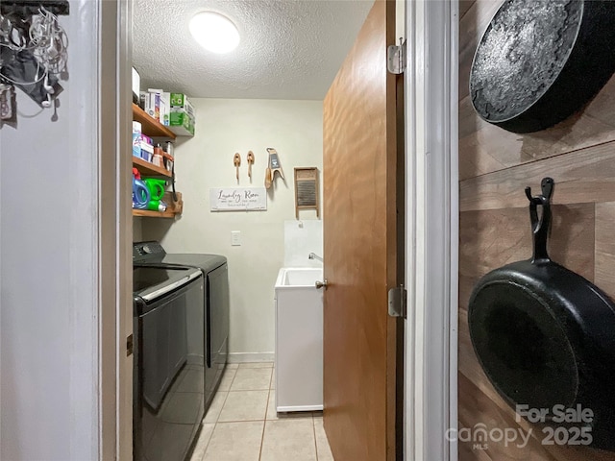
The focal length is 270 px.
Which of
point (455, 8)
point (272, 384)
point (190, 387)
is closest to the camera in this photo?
point (455, 8)

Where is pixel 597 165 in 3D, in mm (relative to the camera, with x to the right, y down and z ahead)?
(434, -97, 409)

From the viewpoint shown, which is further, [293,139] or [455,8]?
[293,139]

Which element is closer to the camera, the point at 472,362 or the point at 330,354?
the point at 472,362

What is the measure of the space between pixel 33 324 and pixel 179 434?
105 cm

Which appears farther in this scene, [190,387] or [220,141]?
[220,141]

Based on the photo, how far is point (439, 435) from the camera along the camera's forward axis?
72 centimetres

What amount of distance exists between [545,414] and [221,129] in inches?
107

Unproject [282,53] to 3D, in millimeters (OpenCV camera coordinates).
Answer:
(-167, -1206, 1858)

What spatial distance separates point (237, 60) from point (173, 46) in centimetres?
41

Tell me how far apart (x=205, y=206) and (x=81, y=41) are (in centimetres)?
197

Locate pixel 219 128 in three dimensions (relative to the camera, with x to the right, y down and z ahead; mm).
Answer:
(-819, -954, 2547)

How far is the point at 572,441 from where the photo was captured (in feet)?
1.44

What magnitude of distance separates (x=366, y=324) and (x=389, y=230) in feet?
1.26

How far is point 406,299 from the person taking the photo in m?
0.84

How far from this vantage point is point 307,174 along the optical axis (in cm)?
257

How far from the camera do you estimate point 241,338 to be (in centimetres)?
257

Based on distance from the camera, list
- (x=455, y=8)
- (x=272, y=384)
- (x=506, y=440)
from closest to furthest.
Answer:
(x=506, y=440) → (x=455, y=8) → (x=272, y=384)

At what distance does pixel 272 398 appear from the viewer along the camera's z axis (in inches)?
80.6

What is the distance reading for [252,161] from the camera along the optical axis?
2.55 metres

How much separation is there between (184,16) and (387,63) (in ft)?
4.44

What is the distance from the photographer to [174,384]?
1274 mm

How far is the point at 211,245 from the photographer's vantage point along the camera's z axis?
2.55 metres
